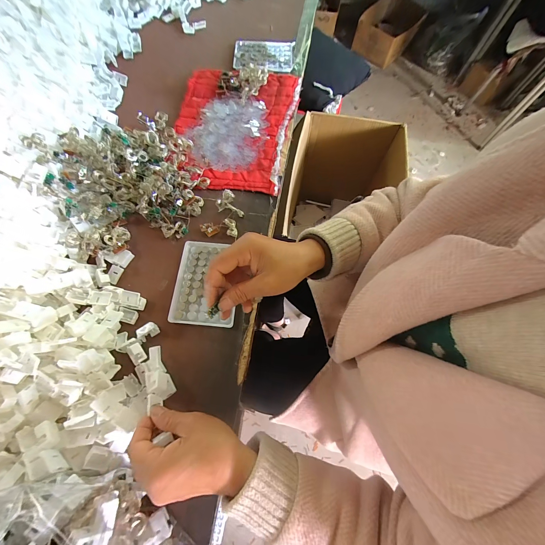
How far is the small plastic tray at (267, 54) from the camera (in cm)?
56.4
